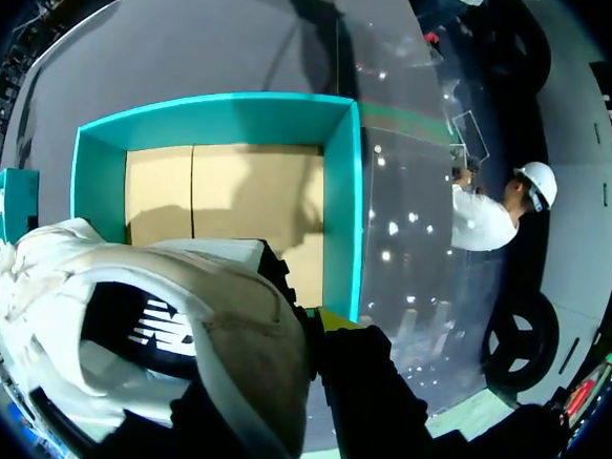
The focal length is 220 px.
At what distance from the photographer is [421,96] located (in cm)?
36.6

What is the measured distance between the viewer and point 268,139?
31.3cm

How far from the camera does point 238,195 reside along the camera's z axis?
334 millimetres

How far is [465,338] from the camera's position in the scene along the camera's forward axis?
1.32 meters

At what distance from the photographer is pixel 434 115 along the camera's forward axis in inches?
14.73

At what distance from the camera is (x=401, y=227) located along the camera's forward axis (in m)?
0.38

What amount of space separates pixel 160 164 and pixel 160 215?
0.09 meters

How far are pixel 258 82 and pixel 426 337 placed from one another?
2.110ft

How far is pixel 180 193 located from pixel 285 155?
0.18 meters

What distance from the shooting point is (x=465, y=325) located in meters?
1.32

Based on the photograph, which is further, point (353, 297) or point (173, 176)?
point (173, 176)

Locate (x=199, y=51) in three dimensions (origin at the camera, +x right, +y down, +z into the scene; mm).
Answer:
(-209, -346, 292)

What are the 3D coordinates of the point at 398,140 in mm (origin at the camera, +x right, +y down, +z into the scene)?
(173, -167, 367)

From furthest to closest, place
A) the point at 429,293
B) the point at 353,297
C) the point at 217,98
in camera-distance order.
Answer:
the point at 429,293 → the point at 353,297 → the point at 217,98

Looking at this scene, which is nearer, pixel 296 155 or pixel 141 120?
pixel 141 120

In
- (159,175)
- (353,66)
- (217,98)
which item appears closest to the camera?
(217,98)

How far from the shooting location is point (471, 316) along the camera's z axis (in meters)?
1.33

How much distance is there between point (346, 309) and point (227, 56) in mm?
469

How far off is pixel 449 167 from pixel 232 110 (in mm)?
428

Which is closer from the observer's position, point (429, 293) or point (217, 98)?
point (217, 98)

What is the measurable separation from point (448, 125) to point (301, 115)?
37.0 cm

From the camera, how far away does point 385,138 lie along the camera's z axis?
363 millimetres

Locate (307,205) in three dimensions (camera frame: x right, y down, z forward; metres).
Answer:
(0.002, -0.038, 0.352)
